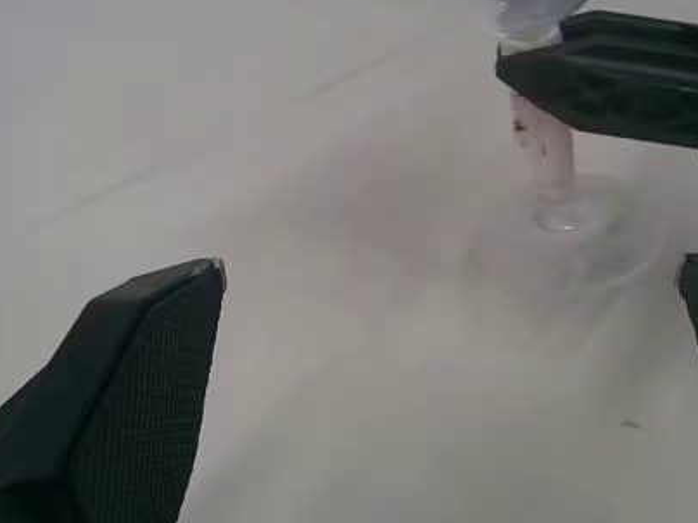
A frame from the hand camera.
<question>Which one is farther, camera-wise: point column 415, row 356 or point column 208, row 178?</question>
<answer>point column 208, row 178</answer>
<question>Which one is farther, camera-wise: point column 496, row 268 or point column 534, row 59?</question>
<answer>point column 496, row 268</answer>
<question>Which one is farther, camera-wise: point column 125, row 411 or point column 308, row 130?</question>
<answer>point column 308, row 130</answer>
<question>how far is point column 534, row 59 from point column 507, row 45 in real life
[cm]</question>
<answer>0.8</answer>
<question>the depth at point column 507, row 45, in cm?</question>
<answer>17.7</answer>
<question>What's the distance between point column 125, row 411 and point column 208, row 178, in cm?</question>
<answer>23.5</answer>
<question>Find the real distance, not the image one, between point column 415, row 356 and point column 496, row 268. [cm]</question>
<answer>5.4</answer>
